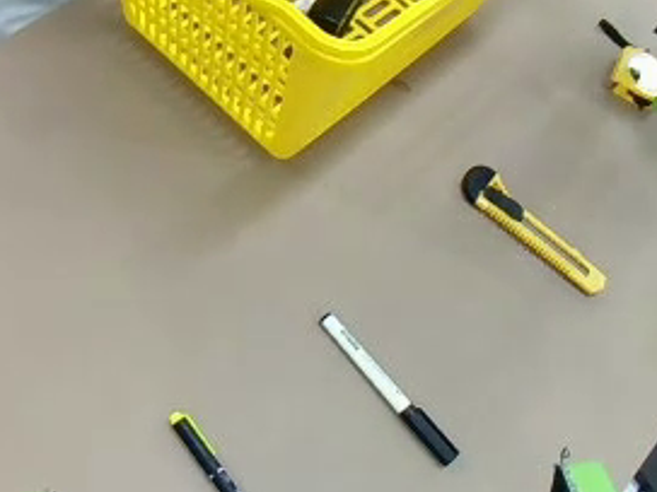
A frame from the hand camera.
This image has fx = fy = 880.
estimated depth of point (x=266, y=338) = 24.0 inches.
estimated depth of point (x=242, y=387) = 23.2 inches.
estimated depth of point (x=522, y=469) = 24.2 inches.
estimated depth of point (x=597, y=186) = 29.6 inches.
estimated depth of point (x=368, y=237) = 26.2 inches.
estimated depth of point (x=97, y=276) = 23.4 inches.
